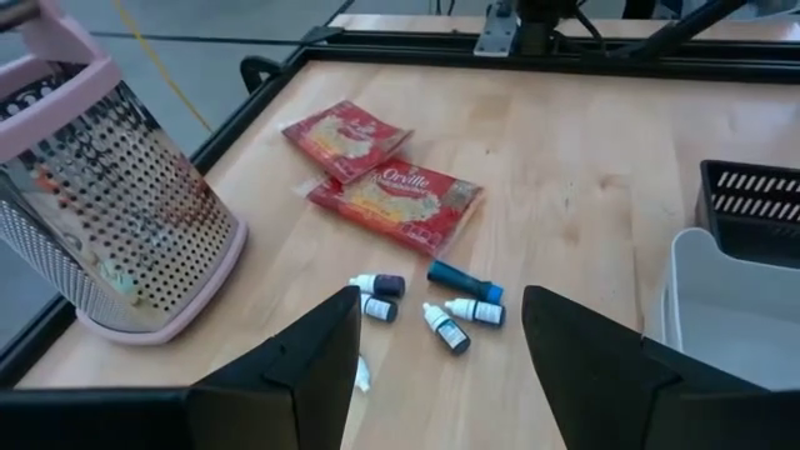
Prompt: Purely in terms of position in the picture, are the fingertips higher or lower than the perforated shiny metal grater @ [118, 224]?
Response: Lower.

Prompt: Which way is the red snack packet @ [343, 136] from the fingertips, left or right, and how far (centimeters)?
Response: Left by 8.5 cm.

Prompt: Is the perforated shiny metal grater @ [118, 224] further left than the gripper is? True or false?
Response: True.

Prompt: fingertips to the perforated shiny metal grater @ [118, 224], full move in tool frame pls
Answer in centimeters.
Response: Left by 21.3 cm / down by 3.8 cm / forward by 17.1 cm.

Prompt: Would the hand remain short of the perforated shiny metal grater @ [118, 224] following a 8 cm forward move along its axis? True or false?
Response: True.

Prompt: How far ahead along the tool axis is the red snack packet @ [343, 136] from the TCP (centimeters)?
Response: 40.3 cm.

